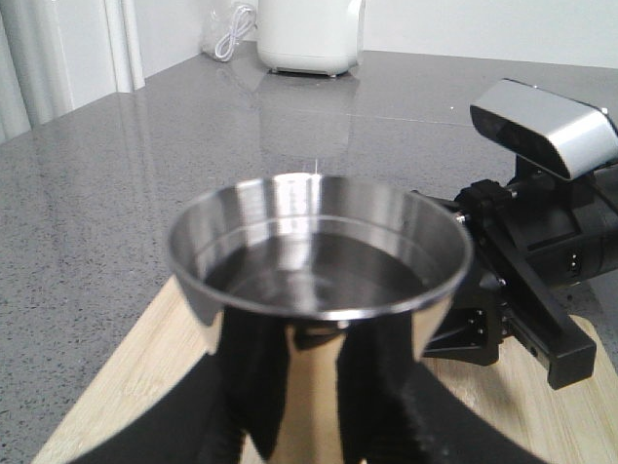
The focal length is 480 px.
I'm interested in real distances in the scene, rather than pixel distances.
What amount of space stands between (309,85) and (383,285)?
854 mm

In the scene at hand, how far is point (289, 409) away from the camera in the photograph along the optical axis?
0.231 ft

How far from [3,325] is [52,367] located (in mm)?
57

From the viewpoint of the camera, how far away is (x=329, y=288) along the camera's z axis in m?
0.095

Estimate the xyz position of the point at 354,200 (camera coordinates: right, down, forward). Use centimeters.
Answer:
(0.9, -0.6, 9.1)

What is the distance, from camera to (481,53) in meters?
1.222

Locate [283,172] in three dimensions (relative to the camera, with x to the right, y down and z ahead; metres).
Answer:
(-0.029, -0.068, 0.541)

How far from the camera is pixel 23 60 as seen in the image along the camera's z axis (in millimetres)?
605

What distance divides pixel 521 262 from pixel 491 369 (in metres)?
0.079

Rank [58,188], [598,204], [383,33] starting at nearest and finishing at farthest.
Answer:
1. [598,204]
2. [58,188]
3. [383,33]

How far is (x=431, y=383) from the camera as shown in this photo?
8.5 centimetres

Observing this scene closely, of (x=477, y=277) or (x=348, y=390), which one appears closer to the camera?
(x=348, y=390)

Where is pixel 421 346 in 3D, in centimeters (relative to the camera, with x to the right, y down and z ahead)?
(1.6, 1.7, 7.1)

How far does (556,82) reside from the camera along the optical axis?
40.35 inches

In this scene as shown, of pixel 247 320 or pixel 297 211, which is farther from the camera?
pixel 297 211

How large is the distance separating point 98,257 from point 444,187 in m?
0.354

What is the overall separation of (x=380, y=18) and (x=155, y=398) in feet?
3.850

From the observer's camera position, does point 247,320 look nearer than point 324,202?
Yes

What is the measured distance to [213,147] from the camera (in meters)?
0.593

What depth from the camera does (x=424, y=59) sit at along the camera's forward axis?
1.185m

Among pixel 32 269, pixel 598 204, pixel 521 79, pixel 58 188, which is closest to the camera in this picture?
pixel 598 204

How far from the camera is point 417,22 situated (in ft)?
3.941

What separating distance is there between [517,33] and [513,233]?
3.769 feet
